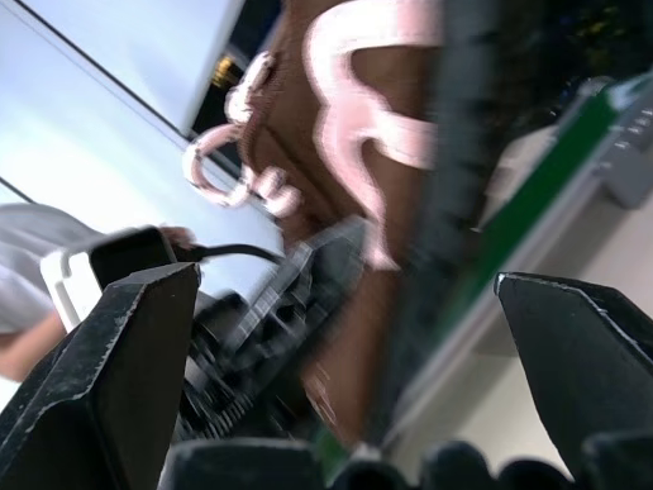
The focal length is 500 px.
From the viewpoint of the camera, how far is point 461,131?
0.098 m

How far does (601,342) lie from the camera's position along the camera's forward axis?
2.86 inches

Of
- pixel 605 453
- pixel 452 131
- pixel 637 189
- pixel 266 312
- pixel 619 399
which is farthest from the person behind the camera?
pixel 637 189

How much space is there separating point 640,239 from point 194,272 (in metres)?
0.436

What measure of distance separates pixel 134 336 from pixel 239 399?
82 mm

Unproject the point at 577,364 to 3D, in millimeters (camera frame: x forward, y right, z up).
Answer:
(79, 39, -19)

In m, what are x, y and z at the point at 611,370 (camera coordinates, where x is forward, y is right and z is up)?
(0.071, 0.040, -0.018)

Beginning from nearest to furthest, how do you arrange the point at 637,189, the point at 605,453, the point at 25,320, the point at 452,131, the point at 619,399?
the point at 605,453
the point at 619,399
the point at 452,131
the point at 637,189
the point at 25,320

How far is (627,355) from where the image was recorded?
6.8cm

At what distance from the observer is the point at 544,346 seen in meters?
0.089

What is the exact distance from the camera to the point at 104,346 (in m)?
0.064

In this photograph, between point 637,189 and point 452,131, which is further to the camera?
point 637,189

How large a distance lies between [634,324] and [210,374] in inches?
4.39

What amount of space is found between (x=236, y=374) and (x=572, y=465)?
95 millimetres

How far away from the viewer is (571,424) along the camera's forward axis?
0.081 m

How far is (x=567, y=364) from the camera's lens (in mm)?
82

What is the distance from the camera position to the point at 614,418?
0.231ft

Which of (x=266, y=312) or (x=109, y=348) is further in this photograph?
(x=266, y=312)

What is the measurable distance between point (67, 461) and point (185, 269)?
0.045 meters

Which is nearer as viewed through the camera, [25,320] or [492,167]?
[492,167]

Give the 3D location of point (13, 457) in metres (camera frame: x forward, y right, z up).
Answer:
(0.050, -0.033, -0.022)

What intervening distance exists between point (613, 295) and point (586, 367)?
1.2cm

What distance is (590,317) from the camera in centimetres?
7.6
